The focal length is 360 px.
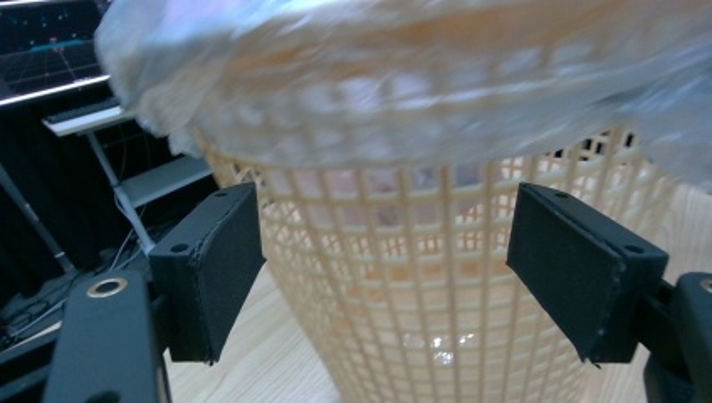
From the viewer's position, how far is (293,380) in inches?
11.56

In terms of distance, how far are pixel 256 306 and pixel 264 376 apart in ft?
0.304

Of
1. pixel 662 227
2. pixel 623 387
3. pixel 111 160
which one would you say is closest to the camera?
pixel 623 387

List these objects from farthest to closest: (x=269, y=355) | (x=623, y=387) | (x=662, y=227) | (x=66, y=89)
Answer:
(x=66, y=89)
(x=662, y=227)
(x=269, y=355)
(x=623, y=387)

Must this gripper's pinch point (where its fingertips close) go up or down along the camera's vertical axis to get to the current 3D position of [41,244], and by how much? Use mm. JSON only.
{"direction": "down", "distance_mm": 191}

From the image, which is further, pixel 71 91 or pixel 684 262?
pixel 71 91

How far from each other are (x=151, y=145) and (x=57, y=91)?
0.499m

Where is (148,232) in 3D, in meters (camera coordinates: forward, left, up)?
(1.909, 1.086, -0.168)

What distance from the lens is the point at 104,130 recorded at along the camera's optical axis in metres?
1.718

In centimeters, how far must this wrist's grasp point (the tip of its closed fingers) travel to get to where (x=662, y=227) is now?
41.4

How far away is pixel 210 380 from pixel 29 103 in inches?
66.51

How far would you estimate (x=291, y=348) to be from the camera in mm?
323

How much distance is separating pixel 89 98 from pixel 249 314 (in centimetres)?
166.9

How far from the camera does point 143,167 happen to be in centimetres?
189.6

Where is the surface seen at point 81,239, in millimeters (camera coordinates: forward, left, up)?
(1684, 1275, -180)

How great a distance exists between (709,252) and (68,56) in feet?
6.535

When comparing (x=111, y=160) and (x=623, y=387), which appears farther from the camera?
(x=111, y=160)

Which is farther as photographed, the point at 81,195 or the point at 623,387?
the point at 81,195

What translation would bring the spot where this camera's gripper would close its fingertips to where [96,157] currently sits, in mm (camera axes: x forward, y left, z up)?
(1517, 1175, 205)

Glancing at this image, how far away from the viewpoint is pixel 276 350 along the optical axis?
325 millimetres

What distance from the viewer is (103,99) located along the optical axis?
1589 mm

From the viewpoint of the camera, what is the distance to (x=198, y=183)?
218.8 cm

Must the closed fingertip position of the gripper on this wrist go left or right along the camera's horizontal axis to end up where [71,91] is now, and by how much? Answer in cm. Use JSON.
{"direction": "left", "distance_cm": 119.1}

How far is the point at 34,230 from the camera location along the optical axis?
5.270ft

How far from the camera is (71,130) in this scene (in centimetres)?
133.1

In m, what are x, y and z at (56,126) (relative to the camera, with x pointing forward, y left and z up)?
(1.322, 1.094, 0.272)

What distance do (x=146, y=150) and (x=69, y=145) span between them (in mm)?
371
